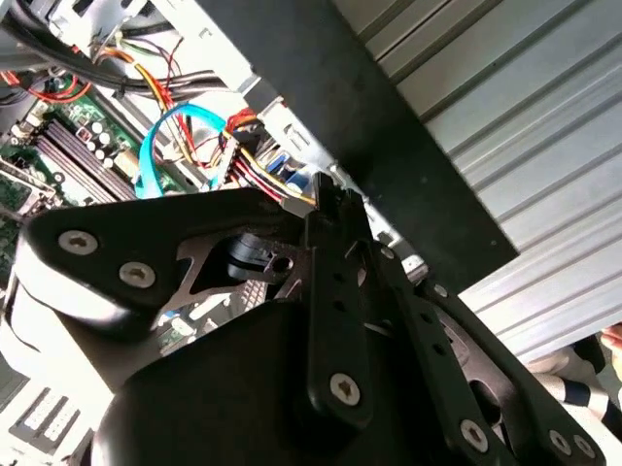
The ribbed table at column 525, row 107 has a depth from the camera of 304 mm.
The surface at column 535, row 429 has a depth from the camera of 83 mm.
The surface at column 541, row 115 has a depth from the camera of 305 mm.
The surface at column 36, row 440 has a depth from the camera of 359 mm.
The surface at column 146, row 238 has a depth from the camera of 80 mm.
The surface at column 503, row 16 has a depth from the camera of 275 mm.
